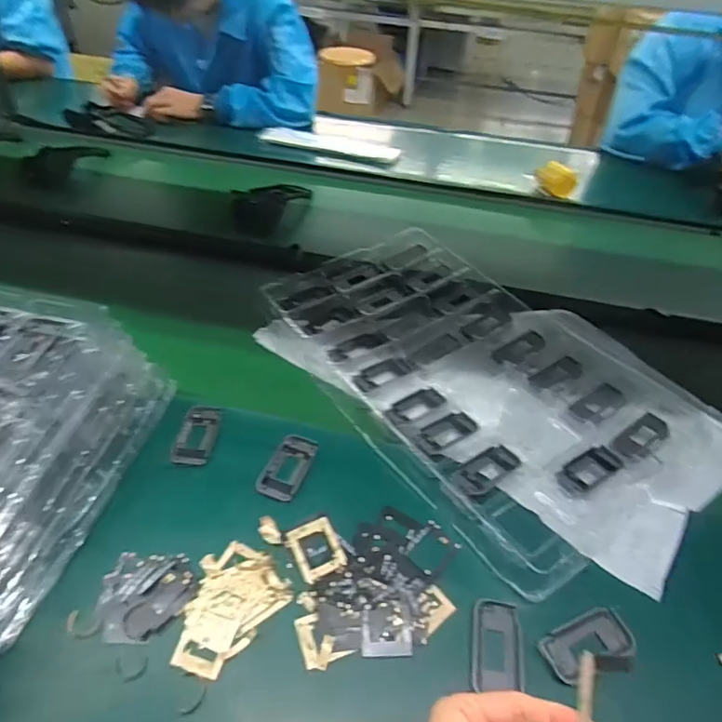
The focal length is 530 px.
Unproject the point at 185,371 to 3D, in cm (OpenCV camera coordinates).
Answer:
(-22.1, 1.4, 67.0)

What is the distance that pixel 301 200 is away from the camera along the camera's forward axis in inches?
38.09

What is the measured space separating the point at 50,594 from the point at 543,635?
418 mm

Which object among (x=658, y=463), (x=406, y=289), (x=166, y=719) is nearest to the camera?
(x=166, y=719)

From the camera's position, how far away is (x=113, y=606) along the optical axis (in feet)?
1.46

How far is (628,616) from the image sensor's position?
17.80 inches

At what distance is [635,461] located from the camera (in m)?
0.56

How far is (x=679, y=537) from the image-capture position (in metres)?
0.51

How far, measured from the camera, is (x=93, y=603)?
1.468 ft

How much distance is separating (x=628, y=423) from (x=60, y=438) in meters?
0.57

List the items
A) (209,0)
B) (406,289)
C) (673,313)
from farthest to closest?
1. (209,0)
2. (673,313)
3. (406,289)

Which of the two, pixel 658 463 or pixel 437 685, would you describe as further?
pixel 658 463

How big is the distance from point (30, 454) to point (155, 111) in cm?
106.5

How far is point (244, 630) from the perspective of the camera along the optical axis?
43.8 cm

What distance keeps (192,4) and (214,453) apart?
1.10m

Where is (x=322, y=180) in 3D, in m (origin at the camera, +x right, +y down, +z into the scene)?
(-0.093, -0.435, 1.283)

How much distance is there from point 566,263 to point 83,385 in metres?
1.03

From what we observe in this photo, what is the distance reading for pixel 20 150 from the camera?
1035mm

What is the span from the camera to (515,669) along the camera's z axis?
0.42 metres

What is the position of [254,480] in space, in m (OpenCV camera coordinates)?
(-0.107, 0.120, 0.533)

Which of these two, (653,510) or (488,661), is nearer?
(488,661)

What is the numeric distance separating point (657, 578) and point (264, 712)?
0.35 m

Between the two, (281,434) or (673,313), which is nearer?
(281,434)
